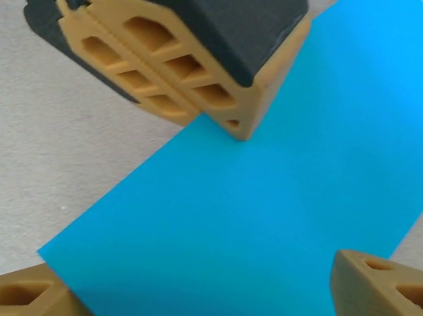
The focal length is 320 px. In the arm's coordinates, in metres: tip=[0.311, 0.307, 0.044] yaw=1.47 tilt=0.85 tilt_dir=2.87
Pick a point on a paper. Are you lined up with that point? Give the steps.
Paper: pixel (286, 201)
Going straight down, the gripper lands at: (220, 264)
Gap right in the image ≈ 0.024 m
Gap up in the image ≈ 0.021 m
Image right, in the arm's axes = (cos(yaw), sin(yaw)) = (cos(1.47), sin(1.47)) = (0.101, 0.995)
Image up, in the arm's axes = (-sin(yaw), cos(yaw)) = (-0.995, 0.101)
Move = gap right × image right + gap up × image up = 0.024 × (0.101, 0.995) + 0.021 × (-0.995, 0.101) = (-0.018, 0.026) m
Target = tip + move = (0.311, 0.307) + (-0.018, 0.026) = (0.293, 0.333) m
Distance to move = √((-0.018)² + 0.026²) = 0.032 m
Lined up (within 0.02 m)? 0.032 ≥ 0.02, so no
